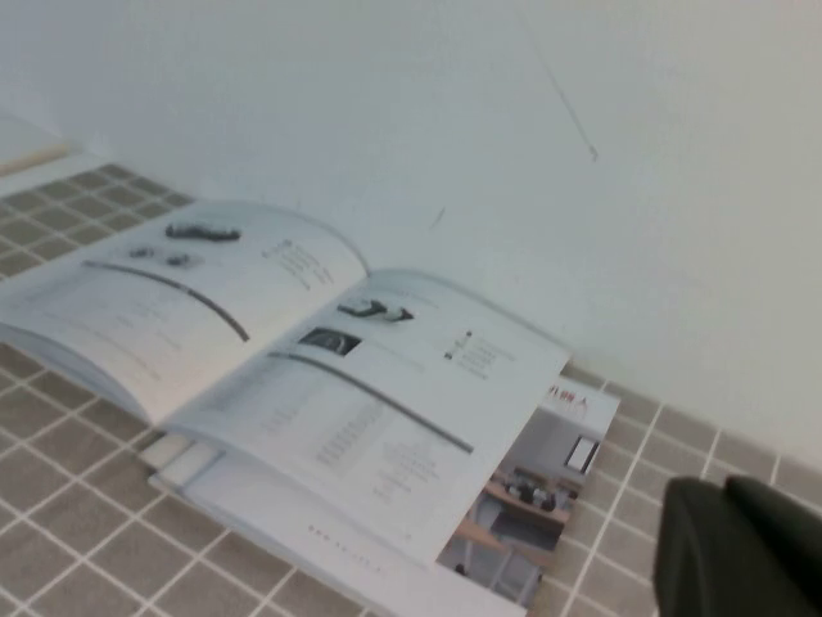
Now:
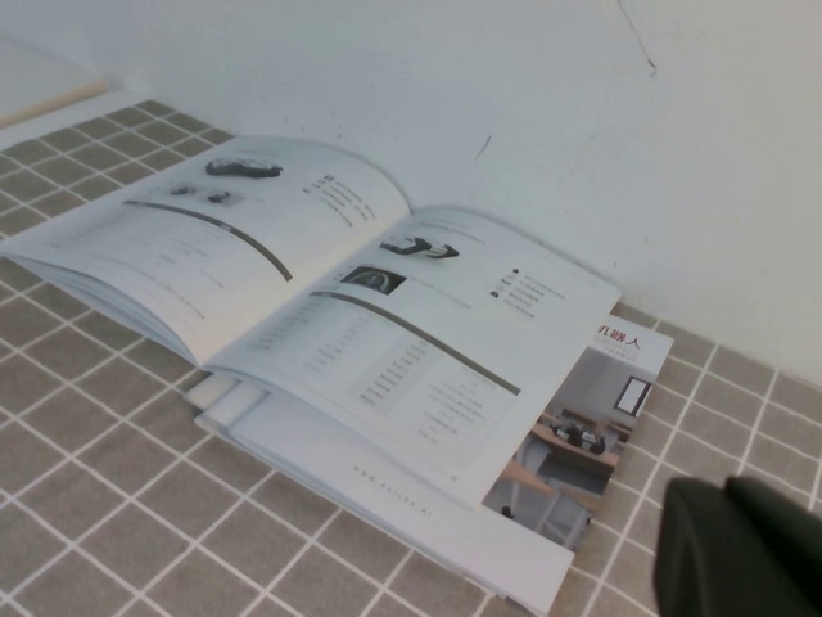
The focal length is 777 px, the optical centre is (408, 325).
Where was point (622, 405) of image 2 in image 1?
[571, 463]
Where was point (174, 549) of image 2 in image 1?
[126, 610]
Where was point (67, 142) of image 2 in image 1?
[27, 203]
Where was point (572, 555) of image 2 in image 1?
[524, 612]
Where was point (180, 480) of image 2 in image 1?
[133, 539]
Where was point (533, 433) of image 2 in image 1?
[486, 491]
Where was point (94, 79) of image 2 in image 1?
[55, 143]
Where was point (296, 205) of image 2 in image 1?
[254, 267]
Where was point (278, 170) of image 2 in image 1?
[237, 234]
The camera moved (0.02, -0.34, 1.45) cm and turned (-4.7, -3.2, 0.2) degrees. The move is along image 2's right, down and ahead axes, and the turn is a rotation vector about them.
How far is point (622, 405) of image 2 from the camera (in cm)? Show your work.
Match in image 1: (571, 463)
Lens distortion: small
With the camera's turn undone = (571, 463) rotated by (4.7, 3.2, -0.2) degrees = (615, 399)
Shift in x = 615 - 622 = -7 px, too small to triangulate
Depth by eye ≈ 54.7 cm
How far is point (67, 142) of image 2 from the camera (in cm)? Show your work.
Match in image 1: (27, 203)
Lens distortion: small
With the camera's turn undone = (27, 203) rotated by (4.7, 3.2, -0.2) degrees = (73, 142)
Shift in x = 73 - 67 = 6 px, too small to triangulate
Depth by eye ≈ 72.3 cm
